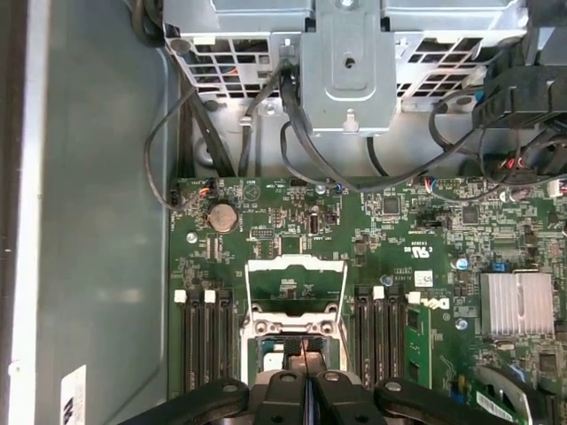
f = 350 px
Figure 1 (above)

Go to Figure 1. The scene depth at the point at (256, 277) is 25.5 centimeters.
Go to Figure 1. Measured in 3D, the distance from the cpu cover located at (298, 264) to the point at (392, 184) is 8.8 centimeters.
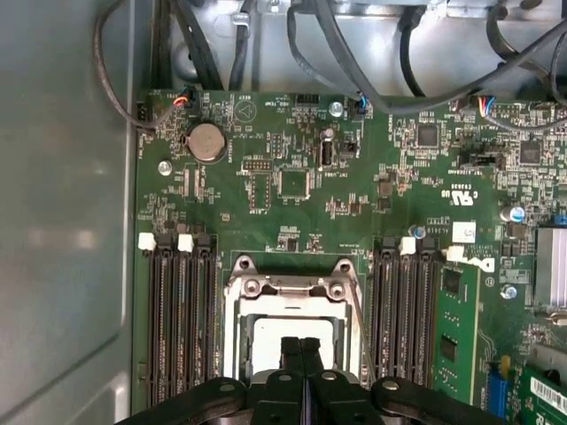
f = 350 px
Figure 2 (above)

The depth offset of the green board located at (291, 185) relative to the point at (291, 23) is 4.4 centimeters.
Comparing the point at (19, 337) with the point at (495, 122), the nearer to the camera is the point at (19, 337).
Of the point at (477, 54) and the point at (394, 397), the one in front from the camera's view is the point at (394, 397).
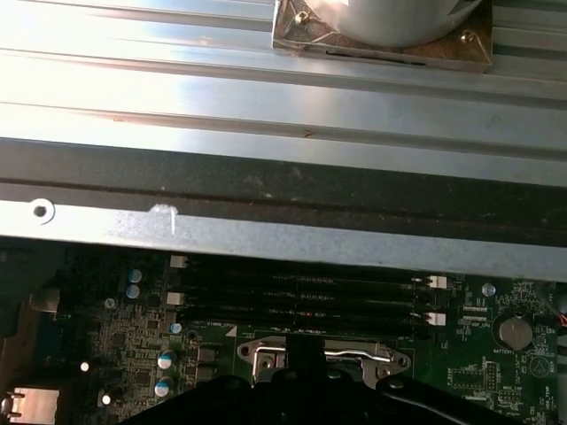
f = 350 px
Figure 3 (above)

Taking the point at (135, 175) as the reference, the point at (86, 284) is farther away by 14.2 centimeters.
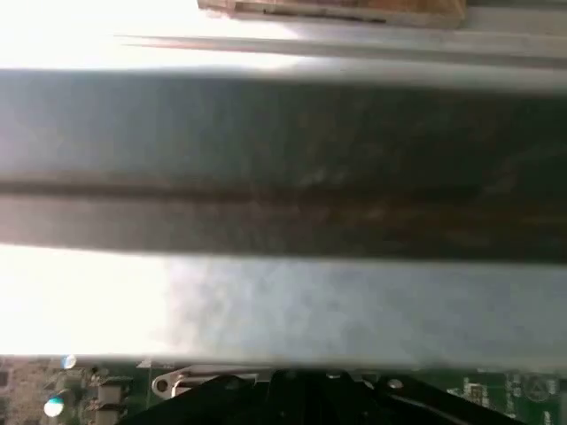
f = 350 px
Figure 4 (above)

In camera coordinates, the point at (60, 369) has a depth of 16.2 centimeters.
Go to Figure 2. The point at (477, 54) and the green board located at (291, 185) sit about 13.7 centimeters from each other.
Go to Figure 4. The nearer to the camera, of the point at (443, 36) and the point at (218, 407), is the point at (218, 407).
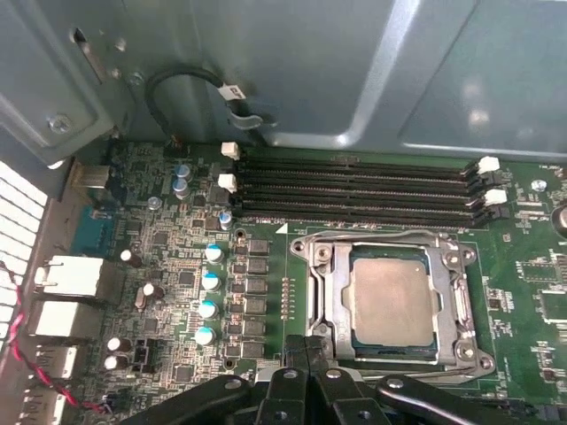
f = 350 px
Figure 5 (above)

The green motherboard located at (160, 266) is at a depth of 18.5 centimeters.
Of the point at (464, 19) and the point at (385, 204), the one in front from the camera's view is the point at (464, 19).
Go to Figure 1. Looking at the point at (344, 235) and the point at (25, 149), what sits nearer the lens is the point at (25, 149).
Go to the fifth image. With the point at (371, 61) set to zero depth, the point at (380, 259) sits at 2.5 centimeters.
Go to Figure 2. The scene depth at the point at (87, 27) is 15.1 centimeters.
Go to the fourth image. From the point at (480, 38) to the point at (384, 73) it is 6.6 centimeters.
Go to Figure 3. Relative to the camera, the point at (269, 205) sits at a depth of 6.7 centimeters.
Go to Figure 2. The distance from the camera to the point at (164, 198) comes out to 19.7 centimeters.
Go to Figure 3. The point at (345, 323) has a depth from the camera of 20.9 centimeters.
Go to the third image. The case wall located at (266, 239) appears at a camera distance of 6.6 centimeters.
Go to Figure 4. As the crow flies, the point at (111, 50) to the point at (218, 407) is 21.0 centimeters.
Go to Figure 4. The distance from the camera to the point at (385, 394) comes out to 10.9 centimeters.
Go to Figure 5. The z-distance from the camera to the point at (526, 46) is 14.3 centimeters.
